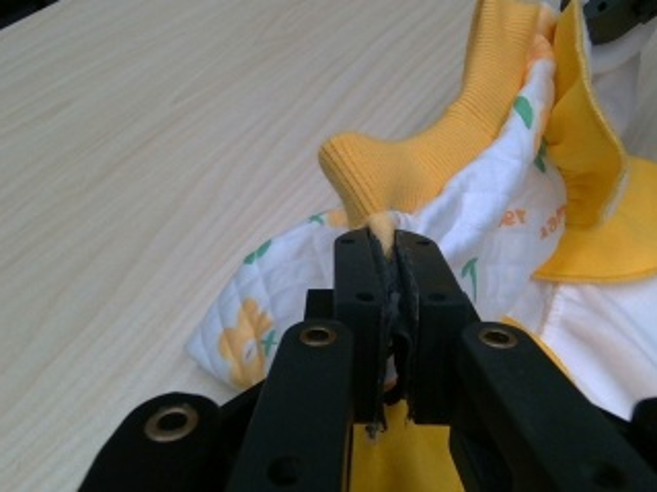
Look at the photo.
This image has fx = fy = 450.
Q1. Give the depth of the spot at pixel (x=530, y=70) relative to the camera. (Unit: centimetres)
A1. About 14.1 cm.

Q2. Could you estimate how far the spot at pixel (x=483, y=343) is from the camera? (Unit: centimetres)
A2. About 6.9 cm.

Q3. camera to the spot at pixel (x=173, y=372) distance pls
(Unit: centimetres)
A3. About 18.8 cm.

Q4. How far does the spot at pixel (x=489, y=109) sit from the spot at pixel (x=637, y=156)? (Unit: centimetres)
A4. About 15.7 cm.

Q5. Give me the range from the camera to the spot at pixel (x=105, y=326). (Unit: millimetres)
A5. About 201 mm.

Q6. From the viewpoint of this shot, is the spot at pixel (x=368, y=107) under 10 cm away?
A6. No.

